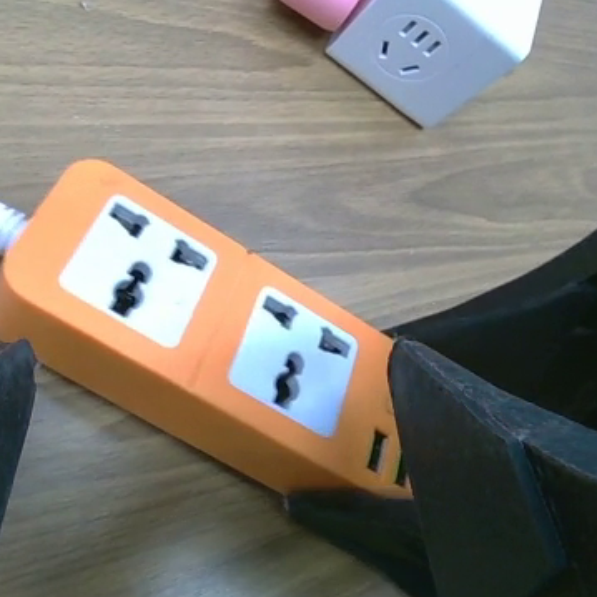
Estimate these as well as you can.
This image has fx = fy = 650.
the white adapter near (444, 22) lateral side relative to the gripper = right
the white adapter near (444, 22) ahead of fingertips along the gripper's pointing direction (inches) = 5.9
